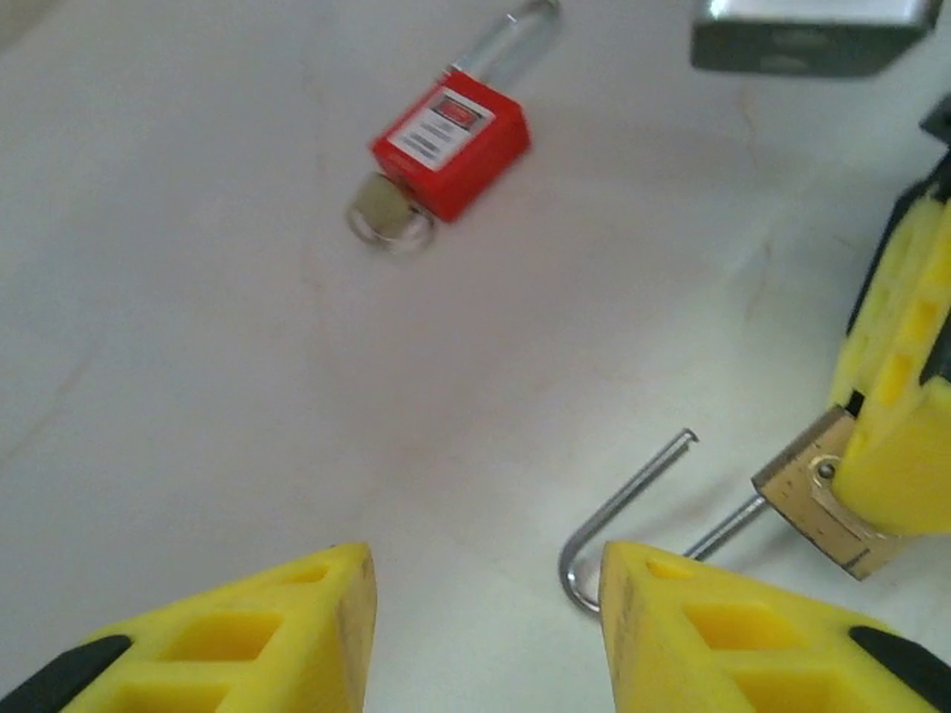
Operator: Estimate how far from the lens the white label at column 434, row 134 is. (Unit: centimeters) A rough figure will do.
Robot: about 21 cm
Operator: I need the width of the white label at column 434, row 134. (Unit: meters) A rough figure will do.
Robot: about 0.03 m
